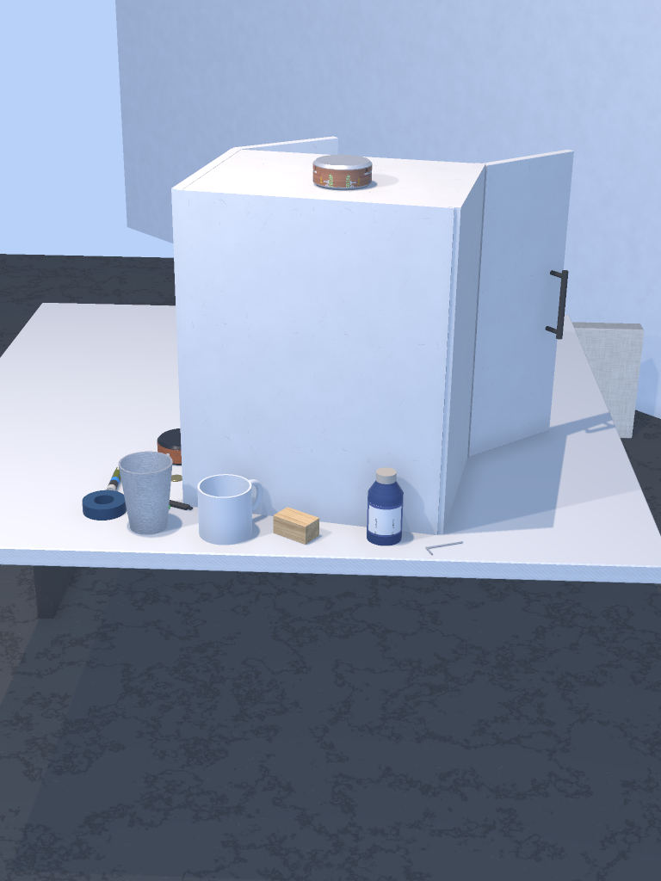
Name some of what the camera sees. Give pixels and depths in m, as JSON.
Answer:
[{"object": "mug", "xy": [226, 508], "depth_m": 1.899}, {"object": "block", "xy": [296, 526], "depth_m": 1.925}]

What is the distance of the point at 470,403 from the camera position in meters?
2.172

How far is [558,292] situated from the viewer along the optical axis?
2.214m

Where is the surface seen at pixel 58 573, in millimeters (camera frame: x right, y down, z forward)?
(-724, 354, 3448)

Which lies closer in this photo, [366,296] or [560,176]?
[366,296]

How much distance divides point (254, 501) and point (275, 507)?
36mm

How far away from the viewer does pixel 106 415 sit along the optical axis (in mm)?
2368

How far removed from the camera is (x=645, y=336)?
466.3 cm

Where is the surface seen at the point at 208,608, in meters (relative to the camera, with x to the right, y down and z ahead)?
(-0.326, 0.451, 3.472)

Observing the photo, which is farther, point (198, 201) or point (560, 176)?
point (560, 176)

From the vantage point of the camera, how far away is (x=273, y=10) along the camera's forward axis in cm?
570.8

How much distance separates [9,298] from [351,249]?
437.2 cm

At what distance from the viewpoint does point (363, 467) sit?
194.2cm

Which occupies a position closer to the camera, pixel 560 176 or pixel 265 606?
pixel 560 176

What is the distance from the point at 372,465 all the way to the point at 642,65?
9.635 ft

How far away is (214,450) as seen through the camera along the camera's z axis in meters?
1.987

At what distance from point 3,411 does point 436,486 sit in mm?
890

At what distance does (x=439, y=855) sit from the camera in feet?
8.591
